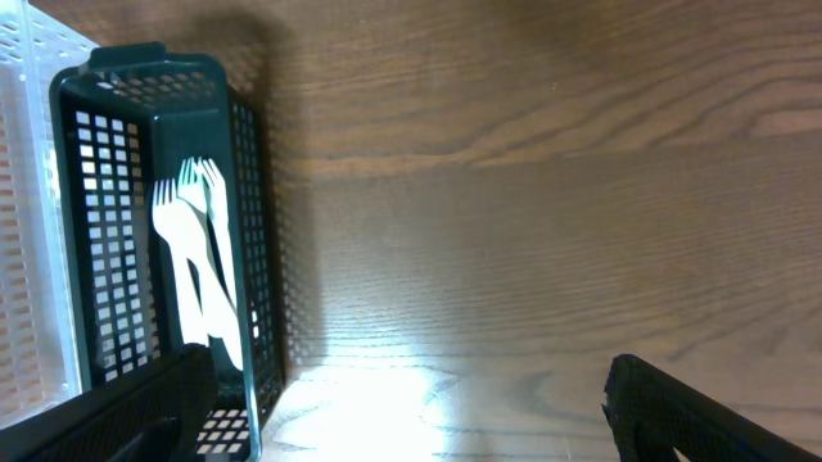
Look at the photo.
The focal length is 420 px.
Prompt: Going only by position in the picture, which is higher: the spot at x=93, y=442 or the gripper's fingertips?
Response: The gripper's fingertips are higher in the picture.

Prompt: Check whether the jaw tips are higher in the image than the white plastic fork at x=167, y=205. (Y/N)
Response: N.

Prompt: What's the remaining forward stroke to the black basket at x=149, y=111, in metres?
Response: About 0.290m.

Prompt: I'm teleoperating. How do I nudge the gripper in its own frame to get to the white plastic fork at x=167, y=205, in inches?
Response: Move 8.1in to the left, 2.3in down and 10.1in forward.

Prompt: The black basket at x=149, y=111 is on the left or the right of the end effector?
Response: Confirmed: left.

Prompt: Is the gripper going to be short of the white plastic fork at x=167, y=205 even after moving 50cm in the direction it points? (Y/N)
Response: N.

